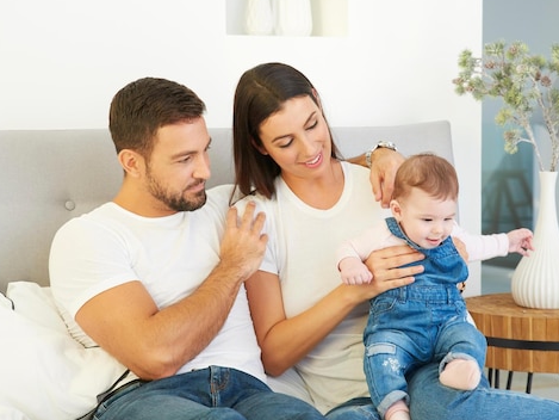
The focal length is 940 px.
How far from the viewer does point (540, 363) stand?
247cm

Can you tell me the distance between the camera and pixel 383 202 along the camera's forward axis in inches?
81.9

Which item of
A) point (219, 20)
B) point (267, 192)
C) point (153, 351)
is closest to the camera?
point (153, 351)

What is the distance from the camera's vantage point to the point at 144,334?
182 cm

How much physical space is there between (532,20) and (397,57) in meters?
2.18

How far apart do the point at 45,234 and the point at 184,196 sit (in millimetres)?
402

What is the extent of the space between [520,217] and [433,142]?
2442 millimetres

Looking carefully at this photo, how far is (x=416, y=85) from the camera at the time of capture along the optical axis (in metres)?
2.99

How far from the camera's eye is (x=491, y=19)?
4.82 metres

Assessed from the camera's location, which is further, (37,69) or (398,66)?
(398,66)

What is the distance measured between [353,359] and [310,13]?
1247 mm

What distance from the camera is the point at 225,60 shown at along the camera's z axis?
269cm

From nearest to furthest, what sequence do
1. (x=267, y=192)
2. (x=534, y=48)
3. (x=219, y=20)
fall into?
(x=267, y=192)
(x=219, y=20)
(x=534, y=48)

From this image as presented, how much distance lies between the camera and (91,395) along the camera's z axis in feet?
6.11

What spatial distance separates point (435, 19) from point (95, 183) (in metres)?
1.32

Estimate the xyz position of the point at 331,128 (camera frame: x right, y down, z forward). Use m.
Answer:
(0.15, -0.23, 2.60)

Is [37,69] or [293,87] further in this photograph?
[37,69]

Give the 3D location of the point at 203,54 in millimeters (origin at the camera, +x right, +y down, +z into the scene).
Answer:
(-215, -438, 2649)

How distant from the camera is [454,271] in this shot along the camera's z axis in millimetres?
2015

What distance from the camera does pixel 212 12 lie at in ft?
8.69

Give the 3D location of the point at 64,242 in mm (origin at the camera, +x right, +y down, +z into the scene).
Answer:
(-442, 68, 1937)

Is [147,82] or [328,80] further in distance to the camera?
[328,80]

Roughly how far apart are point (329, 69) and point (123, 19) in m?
0.67
